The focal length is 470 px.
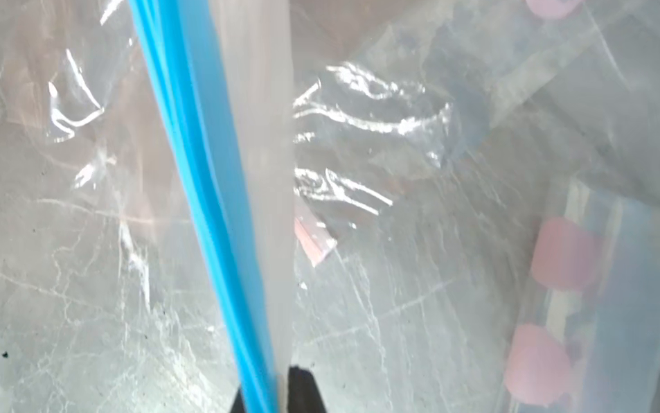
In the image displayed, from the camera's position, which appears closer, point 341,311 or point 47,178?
point 341,311

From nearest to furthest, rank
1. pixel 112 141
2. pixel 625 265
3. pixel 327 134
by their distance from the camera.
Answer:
pixel 625 265
pixel 327 134
pixel 112 141

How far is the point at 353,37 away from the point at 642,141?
13.5 centimetres

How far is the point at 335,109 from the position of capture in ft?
0.789

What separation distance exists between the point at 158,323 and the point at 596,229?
21.0 centimetres

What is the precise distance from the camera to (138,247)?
0.256 m

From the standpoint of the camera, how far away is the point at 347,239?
0.232 m

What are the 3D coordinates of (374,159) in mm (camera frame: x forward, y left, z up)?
(234, -20, 23)

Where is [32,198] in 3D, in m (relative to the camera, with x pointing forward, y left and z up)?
(0.277, 0.188, 0.005)

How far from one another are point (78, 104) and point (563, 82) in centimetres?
27.4

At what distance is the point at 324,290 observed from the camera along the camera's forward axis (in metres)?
0.232

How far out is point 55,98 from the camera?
282 millimetres

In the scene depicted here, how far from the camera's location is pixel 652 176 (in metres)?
0.209

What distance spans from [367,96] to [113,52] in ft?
0.552

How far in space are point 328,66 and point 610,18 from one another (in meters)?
0.131

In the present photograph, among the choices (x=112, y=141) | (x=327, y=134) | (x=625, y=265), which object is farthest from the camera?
(x=112, y=141)

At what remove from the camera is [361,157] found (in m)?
0.235

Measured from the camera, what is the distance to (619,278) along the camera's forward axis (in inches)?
8.16

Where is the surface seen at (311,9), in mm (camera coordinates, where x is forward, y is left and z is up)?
(250, 12, 104)

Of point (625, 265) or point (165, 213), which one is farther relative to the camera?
point (165, 213)

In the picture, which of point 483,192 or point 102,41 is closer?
point 483,192

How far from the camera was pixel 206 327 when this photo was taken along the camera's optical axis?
242 millimetres

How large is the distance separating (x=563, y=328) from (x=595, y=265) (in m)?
0.027
